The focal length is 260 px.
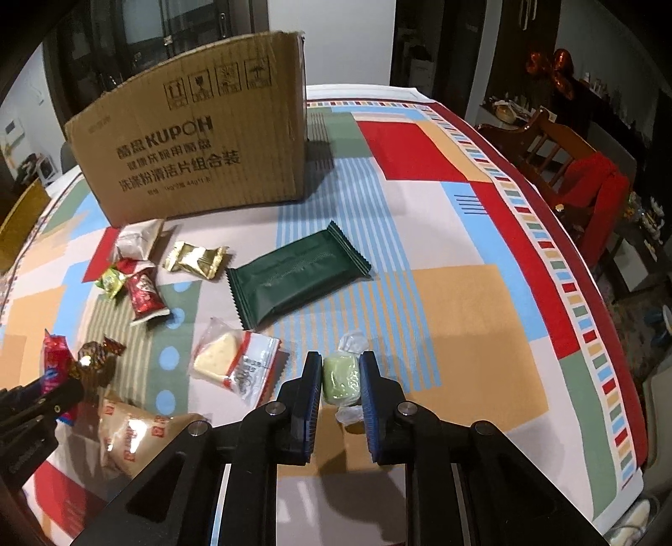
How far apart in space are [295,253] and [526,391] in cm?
19.1

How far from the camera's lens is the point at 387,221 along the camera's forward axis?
0.214 meters

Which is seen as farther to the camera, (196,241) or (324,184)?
(324,184)

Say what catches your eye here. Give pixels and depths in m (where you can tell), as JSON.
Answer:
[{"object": "wooden chair", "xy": [575, 145]}, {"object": "cheese wedge packet", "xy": [235, 361], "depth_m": 0.139}, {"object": "dark green bar", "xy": [298, 277], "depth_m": 0.171}, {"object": "pale green wrapped candy", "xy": [341, 379], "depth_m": 0.111}]

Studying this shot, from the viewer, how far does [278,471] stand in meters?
0.114

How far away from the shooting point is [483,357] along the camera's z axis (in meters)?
0.149

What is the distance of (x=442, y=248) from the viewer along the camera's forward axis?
0.652 feet

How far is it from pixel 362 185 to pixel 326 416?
20.8 cm

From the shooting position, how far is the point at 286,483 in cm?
11.0

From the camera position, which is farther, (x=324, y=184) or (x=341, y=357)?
(x=324, y=184)

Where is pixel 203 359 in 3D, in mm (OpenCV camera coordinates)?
(-83, 43, 139)

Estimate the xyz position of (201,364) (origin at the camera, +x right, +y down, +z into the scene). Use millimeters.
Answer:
(-84, 46, 137)

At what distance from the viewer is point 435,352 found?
152mm

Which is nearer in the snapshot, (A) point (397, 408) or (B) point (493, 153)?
(A) point (397, 408)

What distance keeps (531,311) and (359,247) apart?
151mm

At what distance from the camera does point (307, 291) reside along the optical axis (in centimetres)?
16.7

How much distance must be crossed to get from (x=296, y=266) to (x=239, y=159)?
0.102m

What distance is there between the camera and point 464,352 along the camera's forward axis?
0.152m
